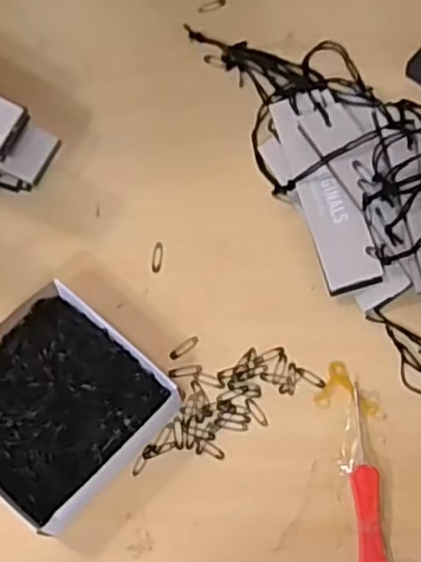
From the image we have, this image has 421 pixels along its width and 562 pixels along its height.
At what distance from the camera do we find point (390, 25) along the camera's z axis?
48.5 cm

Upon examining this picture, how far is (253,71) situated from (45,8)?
0.149 metres

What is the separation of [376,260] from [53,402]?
0.652ft

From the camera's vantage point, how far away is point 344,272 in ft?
1.293

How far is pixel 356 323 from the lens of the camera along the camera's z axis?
0.389 m

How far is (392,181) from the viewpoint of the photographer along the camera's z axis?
1.317 ft

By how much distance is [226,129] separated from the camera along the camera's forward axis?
18.01 inches

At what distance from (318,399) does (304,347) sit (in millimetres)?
32

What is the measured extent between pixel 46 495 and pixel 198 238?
0.578ft

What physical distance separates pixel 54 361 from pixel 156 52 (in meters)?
0.224

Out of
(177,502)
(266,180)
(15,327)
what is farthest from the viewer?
(266,180)

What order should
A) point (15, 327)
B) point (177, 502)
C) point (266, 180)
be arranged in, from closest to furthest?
point (177, 502) < point (15, 327) < point (266, 180)

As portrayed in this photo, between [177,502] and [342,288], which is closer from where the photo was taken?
[177,502]

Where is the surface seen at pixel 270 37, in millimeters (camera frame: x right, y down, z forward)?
(41, -152, 486)

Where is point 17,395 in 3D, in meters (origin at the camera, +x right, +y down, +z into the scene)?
(-0.106, 0.065, 0.374)

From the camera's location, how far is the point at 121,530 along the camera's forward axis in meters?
0.349

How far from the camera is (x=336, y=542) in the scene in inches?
13.21

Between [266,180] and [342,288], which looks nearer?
[342,288]

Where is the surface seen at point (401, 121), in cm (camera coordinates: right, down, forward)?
(11.6, -9.2, 42.7)

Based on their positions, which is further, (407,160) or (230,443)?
(407,160)

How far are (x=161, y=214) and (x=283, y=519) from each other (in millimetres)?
200

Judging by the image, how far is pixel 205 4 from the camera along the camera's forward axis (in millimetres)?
502

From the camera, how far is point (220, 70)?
477 millimetres
